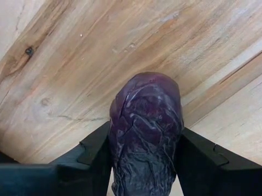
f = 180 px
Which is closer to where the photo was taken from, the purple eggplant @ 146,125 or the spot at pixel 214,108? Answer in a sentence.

That's the purple eggplant @ 146,125.

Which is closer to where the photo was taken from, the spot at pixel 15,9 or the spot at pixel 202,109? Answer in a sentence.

That's the spot at pixel 15,9.

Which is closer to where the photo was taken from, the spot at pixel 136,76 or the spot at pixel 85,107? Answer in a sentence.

That's the spot at pixel 136,76.

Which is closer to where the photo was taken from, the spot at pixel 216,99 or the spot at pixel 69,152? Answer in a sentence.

That's the spot at pixel 69,152.

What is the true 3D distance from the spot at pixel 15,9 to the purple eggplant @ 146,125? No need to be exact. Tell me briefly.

Estimated: 8 centimetres.

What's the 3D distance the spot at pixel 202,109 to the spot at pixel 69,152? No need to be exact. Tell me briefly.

Looks like 8 centimetres.

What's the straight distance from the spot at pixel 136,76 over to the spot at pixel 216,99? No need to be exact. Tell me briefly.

Straight line: 6 centimetres.

